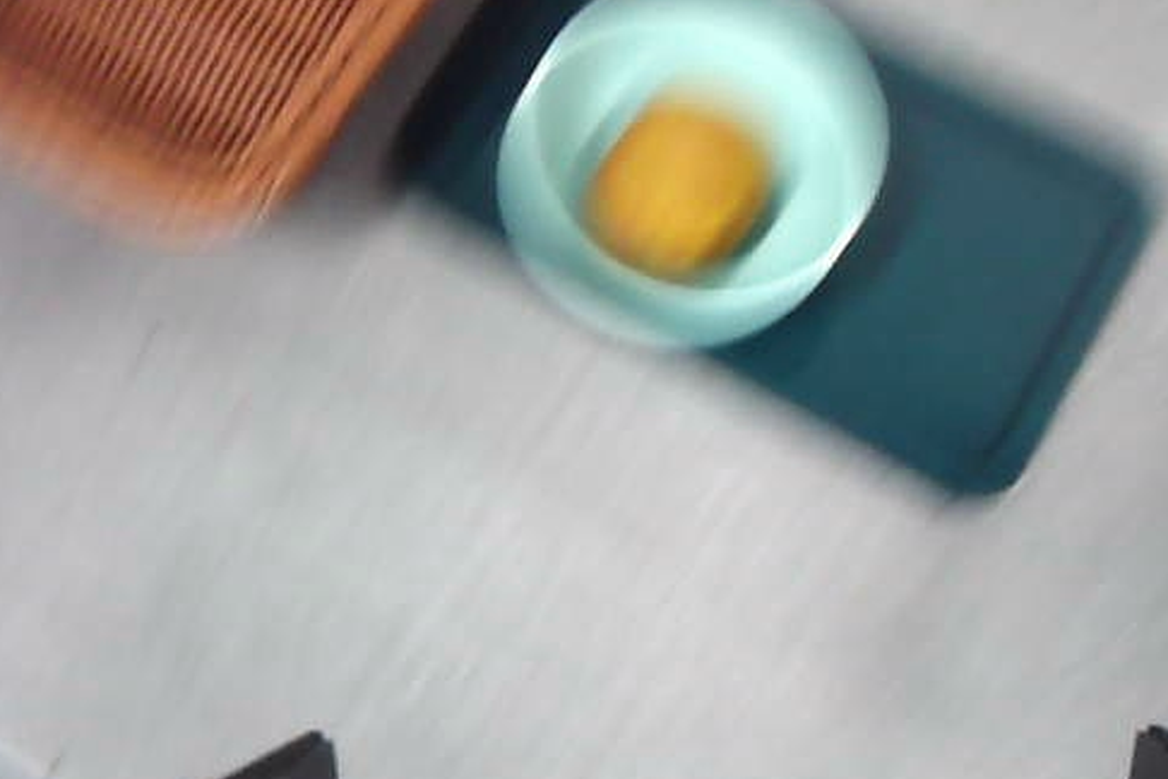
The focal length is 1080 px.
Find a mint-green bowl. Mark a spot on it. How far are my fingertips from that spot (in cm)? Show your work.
Where the fingertips would meet: pixel (741, 765), depth ≈ 12.3 cm
Mint-green bowl: pixel (731, 37), depth ≈ 38.5 cm
Ahead = object depth − fingertip depth = 38.5 − 12.3 = 26.2 cm
Right of the fingertips ≈ -0.1 cm
Down from the fingertips ≈ -19.5 cm
Distance = √(ahead² + right² + down²) = √(26.2² + (-0.1)² + (-19.5)²) = 32.7 cm
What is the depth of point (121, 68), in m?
0.413
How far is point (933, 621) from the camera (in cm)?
39.7
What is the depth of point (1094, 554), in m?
0.405
